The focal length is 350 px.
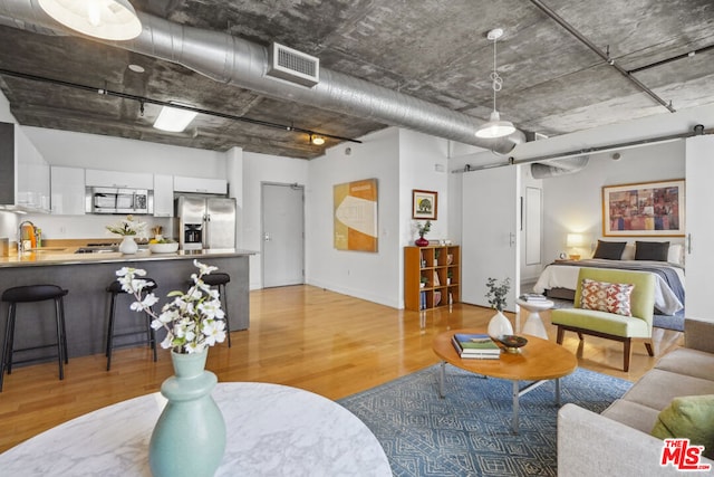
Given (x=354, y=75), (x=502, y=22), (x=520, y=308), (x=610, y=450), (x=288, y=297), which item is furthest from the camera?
(x=288, y=297)

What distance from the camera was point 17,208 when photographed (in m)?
4.11

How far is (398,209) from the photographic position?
5492 millimetres

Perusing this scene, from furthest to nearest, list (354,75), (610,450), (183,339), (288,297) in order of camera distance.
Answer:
(288,297)
(354,75)
(610,450)
(183,339)

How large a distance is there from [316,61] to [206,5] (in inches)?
35.6

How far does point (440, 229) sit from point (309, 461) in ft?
17.7

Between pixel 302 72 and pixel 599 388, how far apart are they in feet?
11.5

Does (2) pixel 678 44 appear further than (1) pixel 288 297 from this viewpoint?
No

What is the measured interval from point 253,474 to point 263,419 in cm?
27

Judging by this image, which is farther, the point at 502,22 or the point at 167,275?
the point at 167,275

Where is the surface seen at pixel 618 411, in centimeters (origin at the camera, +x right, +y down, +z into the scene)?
(123, 81, 166)

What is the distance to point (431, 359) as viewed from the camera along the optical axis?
340 cm

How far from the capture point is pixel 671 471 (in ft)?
3.39

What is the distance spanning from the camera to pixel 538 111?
497 cm

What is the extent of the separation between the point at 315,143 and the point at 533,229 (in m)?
5.17

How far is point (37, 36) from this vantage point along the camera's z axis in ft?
9.80

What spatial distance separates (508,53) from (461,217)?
3060 mm

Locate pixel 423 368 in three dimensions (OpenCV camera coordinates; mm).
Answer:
(598, 1167, 3178)

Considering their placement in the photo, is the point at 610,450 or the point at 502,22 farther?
the point at 502,22

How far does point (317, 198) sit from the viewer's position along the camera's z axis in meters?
7.55

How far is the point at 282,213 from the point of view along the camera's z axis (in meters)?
7.67

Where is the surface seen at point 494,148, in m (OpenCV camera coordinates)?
(1.99, -1.31, 5.09)

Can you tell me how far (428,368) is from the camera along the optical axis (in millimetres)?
3170
